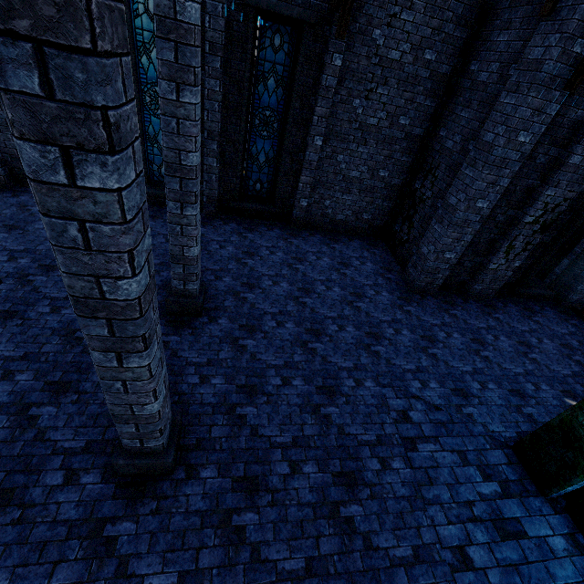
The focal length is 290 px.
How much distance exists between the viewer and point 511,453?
539 centimetres

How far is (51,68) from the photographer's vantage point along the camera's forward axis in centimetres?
128

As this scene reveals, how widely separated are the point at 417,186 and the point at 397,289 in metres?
3.52

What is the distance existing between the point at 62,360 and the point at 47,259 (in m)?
3.17

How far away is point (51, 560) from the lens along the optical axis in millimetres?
3219

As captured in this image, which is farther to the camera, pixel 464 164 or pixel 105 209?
pixel 464 164

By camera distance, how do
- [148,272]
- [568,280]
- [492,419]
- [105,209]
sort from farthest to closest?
1. [568,280]
2. [492,419]
3. [148,272]
4. [105,209]

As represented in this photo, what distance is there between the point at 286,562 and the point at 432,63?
1113 centimetres

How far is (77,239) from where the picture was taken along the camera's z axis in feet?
5.87

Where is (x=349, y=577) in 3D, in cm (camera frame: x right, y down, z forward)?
(71, 353, 361)

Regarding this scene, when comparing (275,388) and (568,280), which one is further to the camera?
(568,280)

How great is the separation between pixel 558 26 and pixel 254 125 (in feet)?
22.7

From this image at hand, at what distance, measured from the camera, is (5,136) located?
8.09 m

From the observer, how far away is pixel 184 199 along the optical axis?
475cm

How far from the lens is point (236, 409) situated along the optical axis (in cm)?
496

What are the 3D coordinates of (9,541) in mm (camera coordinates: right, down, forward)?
(-3158, 2791, 3266)

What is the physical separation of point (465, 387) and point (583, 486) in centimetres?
219

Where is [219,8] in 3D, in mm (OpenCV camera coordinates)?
(-1672, -6531, 6730)

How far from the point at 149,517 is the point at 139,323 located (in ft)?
9.74

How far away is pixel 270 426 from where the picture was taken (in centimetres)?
485

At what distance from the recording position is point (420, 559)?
3889mm

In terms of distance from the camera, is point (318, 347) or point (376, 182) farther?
point (376, 182)

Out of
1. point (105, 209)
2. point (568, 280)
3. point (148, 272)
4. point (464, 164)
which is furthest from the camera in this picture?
point (568, 280)
